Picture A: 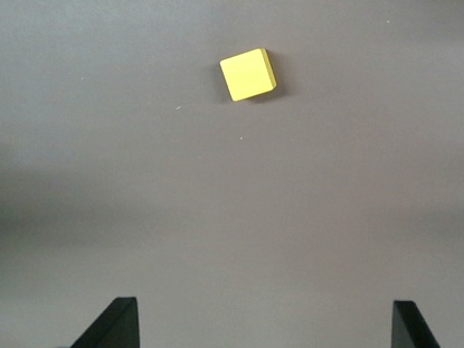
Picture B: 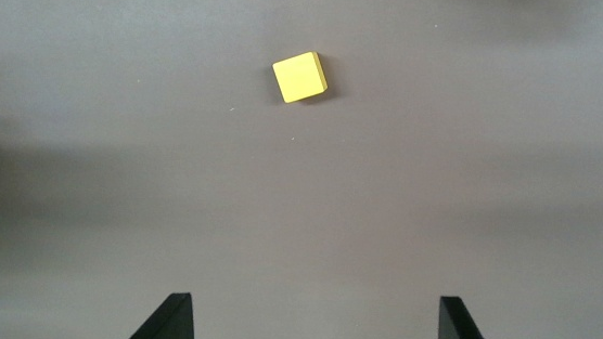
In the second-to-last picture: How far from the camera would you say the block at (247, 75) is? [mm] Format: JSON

{"value_mm": 498}

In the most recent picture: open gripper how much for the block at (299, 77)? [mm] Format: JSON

{"value_mm": 56}

